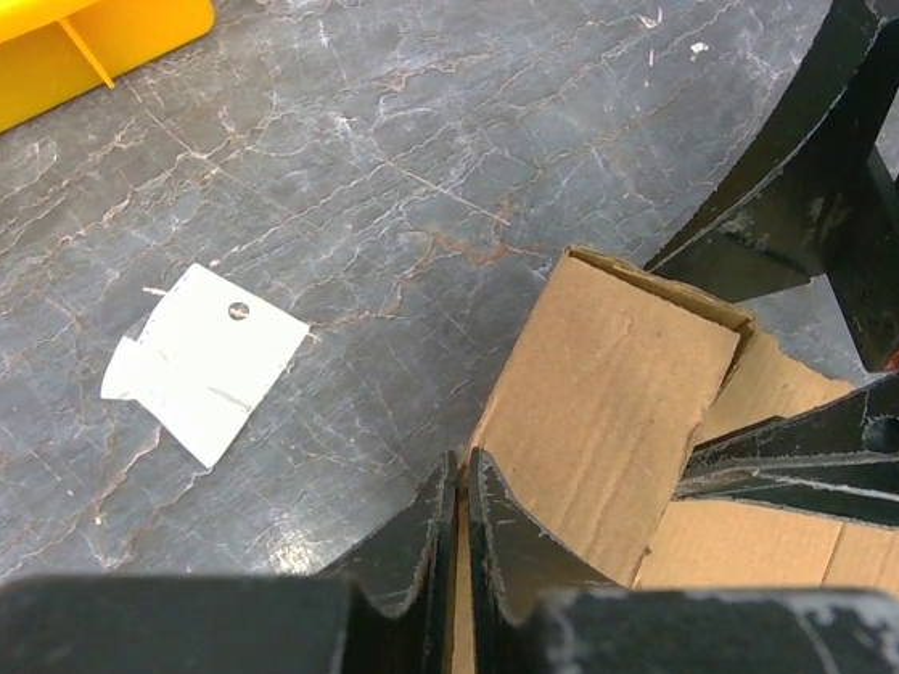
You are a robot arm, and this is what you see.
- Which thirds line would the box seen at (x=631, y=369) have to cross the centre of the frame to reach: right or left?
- Left.
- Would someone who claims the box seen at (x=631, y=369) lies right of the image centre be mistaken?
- No.
